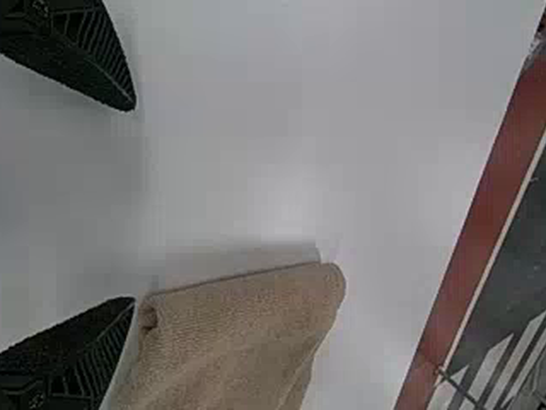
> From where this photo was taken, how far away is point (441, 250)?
about 43.5 cm
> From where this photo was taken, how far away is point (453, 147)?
about 35.5 cm
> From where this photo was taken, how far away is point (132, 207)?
about 20.7 cm
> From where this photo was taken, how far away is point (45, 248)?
about 19.2 cm
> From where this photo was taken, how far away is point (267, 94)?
about 22.1 cm
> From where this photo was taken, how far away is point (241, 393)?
about 31.2 cm
